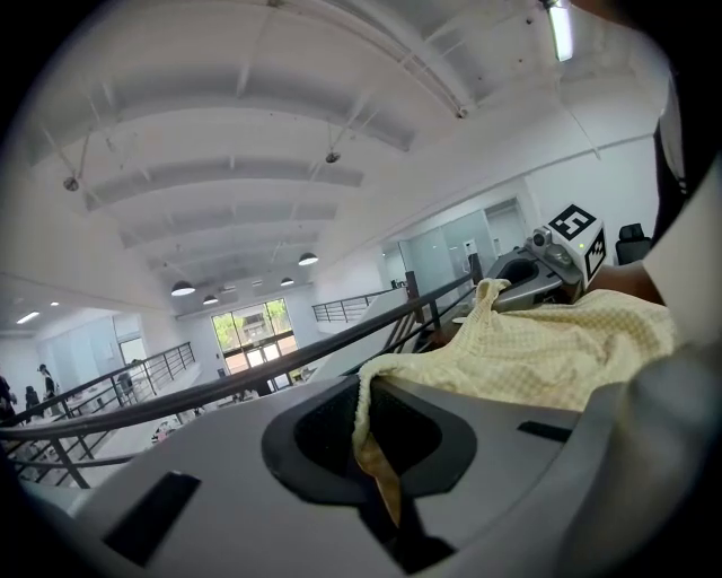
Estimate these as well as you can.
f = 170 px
(1) Work out how far the surface at (295, 211) is from the surface at (512, 245).
Solution: Roughly 25.4 ft.
(2) distance camera the surface at (295, 211)
Solution: Roughly 13.8 ft.
(3) In this photo, does the surface at (252, 255) lie less than 40 ft from the point the shot was taken from?
Solution: Yes.
(4) Check whether the surface at (460, 271) lies at a greater depth than the surface at (412, 163).
Solution: Yes.
(5) Which is nearest the camera out of the surface at (512, 245) and the surface at (360, 137)?
Solution: The surface at (360, 137).
